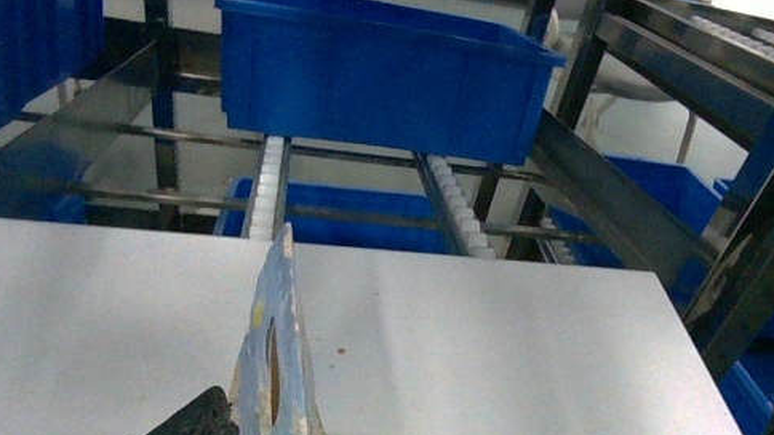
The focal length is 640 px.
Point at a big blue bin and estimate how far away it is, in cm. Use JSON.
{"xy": [319, 64], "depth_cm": 85.5}
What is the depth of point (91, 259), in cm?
45.1
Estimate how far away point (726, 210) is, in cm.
59.5
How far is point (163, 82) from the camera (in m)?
1.112
